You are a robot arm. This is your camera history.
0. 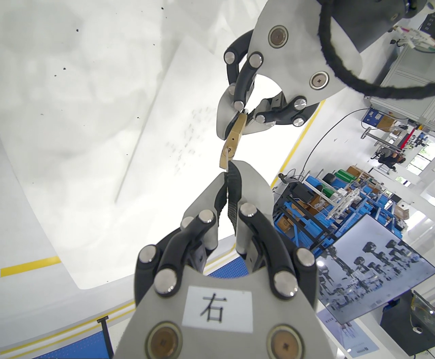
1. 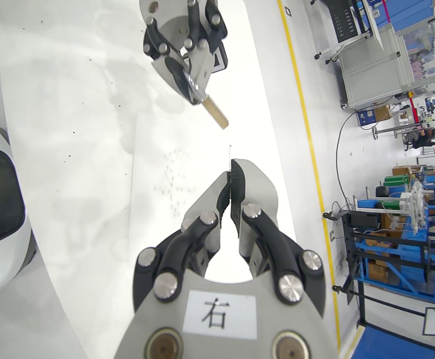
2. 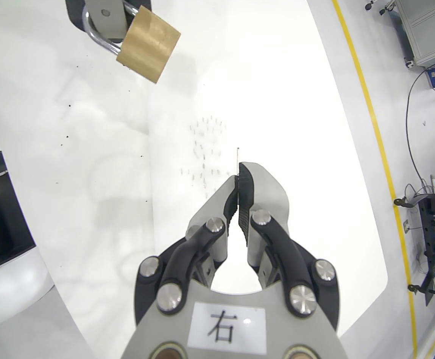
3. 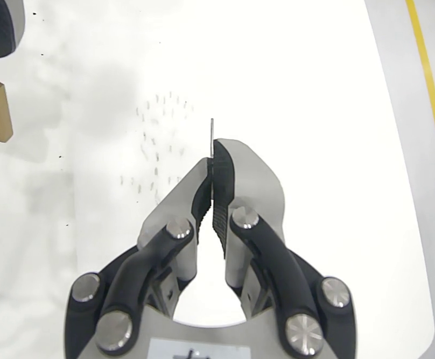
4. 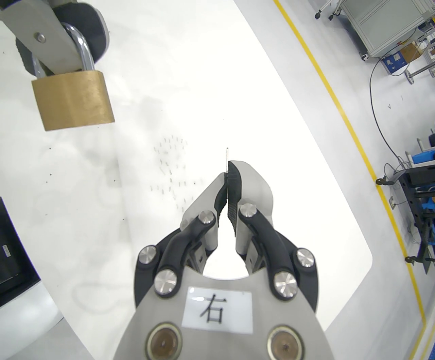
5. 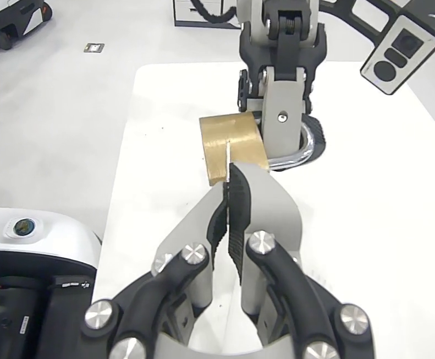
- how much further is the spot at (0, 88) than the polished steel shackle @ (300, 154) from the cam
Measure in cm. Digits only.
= 150.8
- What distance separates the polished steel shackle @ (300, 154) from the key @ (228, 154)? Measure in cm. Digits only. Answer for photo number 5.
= 4.2
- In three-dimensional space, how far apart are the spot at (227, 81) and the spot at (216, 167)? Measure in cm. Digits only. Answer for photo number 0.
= 18.0
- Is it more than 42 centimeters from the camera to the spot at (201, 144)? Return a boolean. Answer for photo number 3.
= false
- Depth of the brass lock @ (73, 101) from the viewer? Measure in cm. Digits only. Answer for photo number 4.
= 8.9
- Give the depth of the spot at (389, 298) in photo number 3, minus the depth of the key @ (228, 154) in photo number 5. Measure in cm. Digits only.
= 25.6
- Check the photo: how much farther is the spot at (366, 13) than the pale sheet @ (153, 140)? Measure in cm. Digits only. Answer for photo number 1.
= 131.7
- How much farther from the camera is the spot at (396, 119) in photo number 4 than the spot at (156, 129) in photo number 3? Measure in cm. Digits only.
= 197.4
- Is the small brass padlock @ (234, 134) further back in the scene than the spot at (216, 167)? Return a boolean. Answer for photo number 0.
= false
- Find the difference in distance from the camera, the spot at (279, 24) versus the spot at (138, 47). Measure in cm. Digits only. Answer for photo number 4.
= 135.9
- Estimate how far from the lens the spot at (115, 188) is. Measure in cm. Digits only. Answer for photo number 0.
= 27.2
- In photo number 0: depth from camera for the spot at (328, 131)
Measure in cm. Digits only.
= 243.5
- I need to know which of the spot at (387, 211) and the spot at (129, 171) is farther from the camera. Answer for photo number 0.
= spot at (387, 211)
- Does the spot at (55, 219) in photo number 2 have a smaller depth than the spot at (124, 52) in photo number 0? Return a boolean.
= false
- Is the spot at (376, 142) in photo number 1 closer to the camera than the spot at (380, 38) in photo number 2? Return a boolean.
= false
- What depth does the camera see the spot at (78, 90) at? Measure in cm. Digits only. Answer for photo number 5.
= 163.7
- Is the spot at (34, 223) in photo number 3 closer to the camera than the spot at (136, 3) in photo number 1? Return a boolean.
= true
